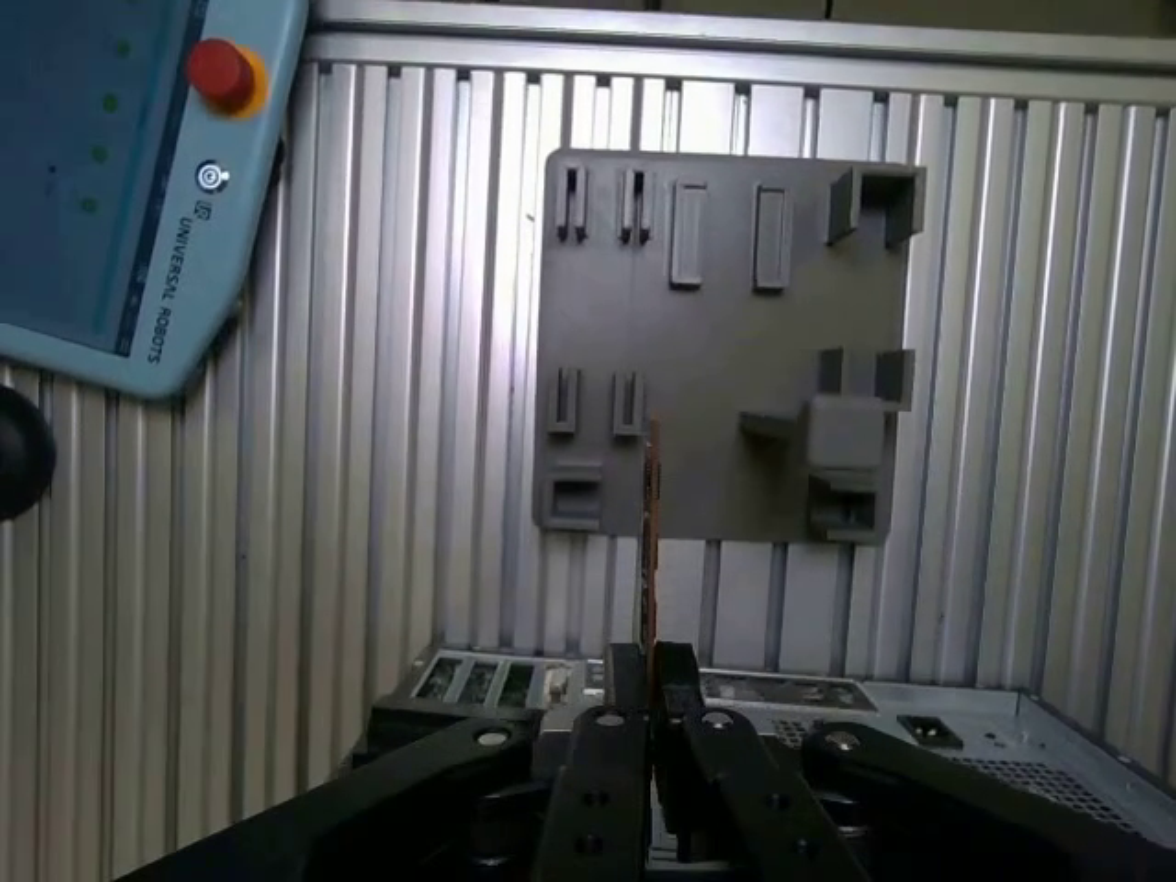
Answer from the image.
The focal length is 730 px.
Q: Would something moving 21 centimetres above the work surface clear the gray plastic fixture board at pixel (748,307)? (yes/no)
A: yes
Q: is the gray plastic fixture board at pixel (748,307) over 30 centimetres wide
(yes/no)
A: no
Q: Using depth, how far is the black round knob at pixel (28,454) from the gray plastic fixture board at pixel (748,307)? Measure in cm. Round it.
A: Close to 43 centimetres.
